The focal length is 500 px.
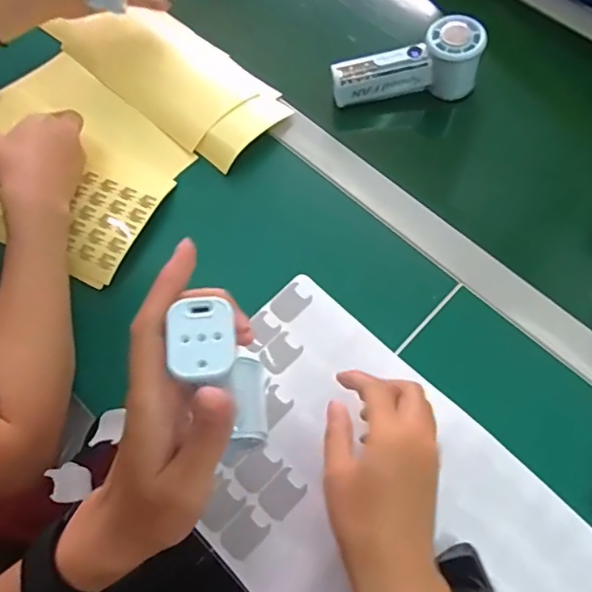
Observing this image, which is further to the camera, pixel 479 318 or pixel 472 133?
pixel 472 133

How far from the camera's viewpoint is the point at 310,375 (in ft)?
1.330

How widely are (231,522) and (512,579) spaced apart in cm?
20.5

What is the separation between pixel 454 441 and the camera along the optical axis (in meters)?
0.366

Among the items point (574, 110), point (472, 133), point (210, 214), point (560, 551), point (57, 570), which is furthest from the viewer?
point (472, 133)

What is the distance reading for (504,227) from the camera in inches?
30.68

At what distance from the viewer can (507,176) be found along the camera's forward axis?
759mm

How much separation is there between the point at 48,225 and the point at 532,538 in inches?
17.51

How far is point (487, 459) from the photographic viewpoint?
0.356m

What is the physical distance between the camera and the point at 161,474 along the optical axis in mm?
233

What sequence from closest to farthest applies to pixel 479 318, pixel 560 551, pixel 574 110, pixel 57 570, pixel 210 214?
pixel 57 570 < pixel 560 551 < pixel 479 318 < pixel 210 214 < pixel 574 110

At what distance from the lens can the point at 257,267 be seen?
1.769ft

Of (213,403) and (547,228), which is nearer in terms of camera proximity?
(213,403)

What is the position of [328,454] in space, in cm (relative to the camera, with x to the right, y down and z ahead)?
(2.1, 10.0, 31.3)

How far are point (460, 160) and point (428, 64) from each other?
1.057 feet

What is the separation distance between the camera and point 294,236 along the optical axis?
0.538 m

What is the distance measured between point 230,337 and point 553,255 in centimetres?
66.3

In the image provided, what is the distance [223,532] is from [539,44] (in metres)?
0.716

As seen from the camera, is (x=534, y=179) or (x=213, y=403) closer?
(x=213, y=403)

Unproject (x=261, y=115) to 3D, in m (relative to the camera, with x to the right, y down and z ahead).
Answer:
(-0.033, -0.181, 0.512)

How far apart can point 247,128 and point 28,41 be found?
25.7 centimetres

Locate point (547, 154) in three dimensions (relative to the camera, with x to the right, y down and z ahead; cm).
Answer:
(37.4, -21.0, 71.5)

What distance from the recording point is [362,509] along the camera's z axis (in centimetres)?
27.4
